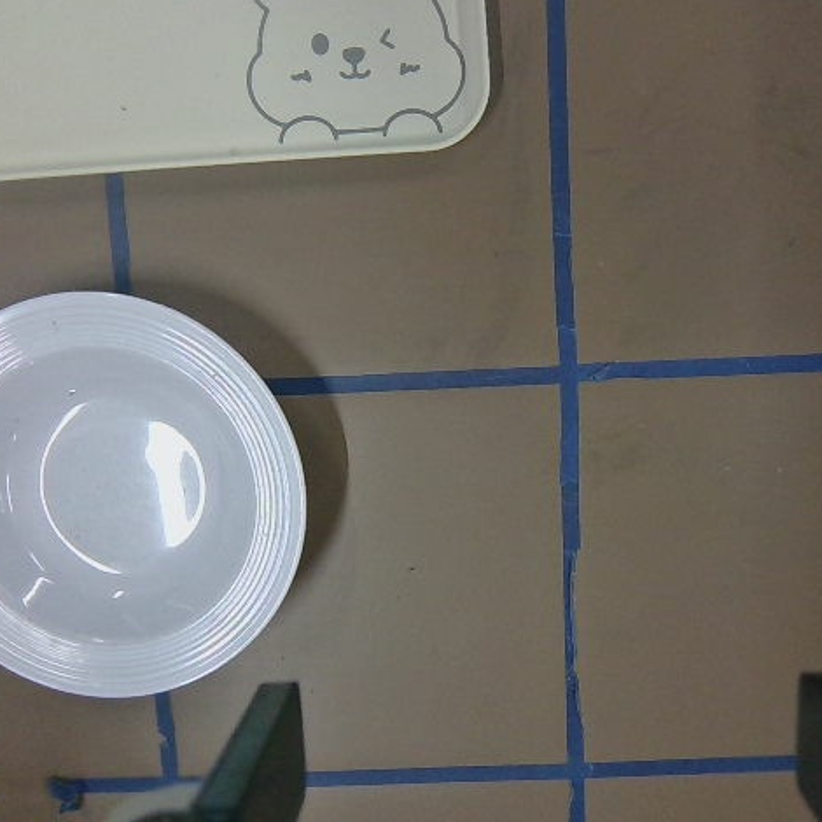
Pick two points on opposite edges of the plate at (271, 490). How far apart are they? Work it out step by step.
Actual size: about 22.4 cm
Edges: (113, 294), (113, 696)
Apparent size = 696 - 294 = 402 px
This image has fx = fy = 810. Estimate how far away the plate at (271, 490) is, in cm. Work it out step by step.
Distance from the camera = focal length * actual size / apparent size = 810 * 22.4 / 402 = 45.1 cm
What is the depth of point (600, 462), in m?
0.461
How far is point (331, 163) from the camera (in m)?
0.439
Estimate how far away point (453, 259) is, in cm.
44.6
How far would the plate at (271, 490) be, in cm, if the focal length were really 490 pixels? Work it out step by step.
Distance from the camera = focal length * actual size / apparent size = 490 * 22.4 / 402 = 27.3 cm
